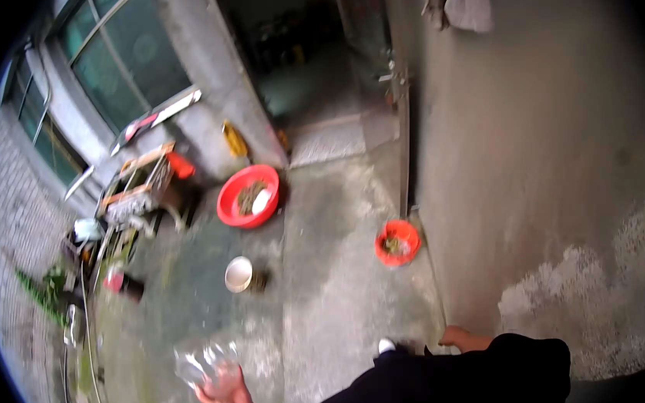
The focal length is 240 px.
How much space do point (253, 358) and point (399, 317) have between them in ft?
3.150

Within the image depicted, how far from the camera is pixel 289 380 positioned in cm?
108.5

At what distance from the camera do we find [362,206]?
5.772 ft

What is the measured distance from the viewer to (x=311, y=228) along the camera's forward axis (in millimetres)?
1749

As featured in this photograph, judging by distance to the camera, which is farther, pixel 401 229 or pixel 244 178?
pixel 244 178

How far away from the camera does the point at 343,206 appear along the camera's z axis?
1806mm

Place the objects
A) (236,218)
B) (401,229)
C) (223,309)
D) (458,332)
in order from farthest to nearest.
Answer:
(236,218) > (223,309) > (401,229) > (458,332)

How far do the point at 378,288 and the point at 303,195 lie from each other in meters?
0.984

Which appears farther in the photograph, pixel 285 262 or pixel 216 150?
pixel 216 150

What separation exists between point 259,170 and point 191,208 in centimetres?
86.0

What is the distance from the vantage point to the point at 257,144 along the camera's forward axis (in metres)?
1.984

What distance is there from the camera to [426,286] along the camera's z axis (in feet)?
4.041

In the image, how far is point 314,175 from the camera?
6.721 feet

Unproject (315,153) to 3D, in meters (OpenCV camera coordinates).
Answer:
(-0.071, -0.453, 2.194)

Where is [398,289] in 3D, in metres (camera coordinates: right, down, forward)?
(0.456, 0.528, 1.295)

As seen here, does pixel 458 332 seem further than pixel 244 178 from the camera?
No

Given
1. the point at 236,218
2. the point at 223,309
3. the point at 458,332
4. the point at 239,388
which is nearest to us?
the point at 239,388

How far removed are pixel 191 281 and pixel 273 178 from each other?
1171mm

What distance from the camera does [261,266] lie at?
1.717 meters

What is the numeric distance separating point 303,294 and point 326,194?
827 mm

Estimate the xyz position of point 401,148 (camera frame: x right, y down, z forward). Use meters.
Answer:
(0.392, -0.272, 1.126)

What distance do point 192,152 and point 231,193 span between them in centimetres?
55.2

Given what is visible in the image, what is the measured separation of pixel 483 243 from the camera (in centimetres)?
62.4
